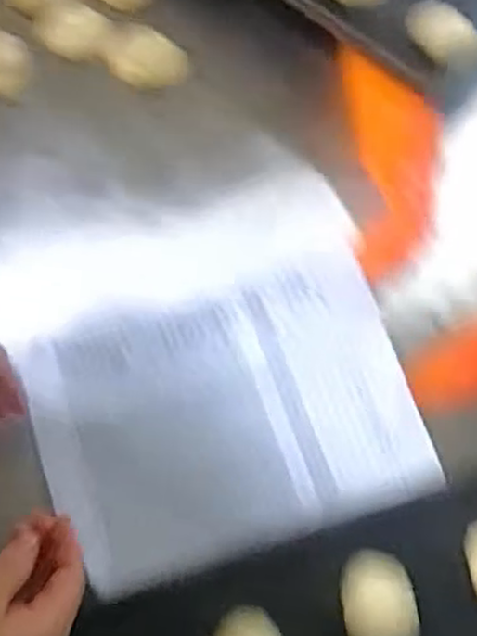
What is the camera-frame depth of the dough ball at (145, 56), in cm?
70.5
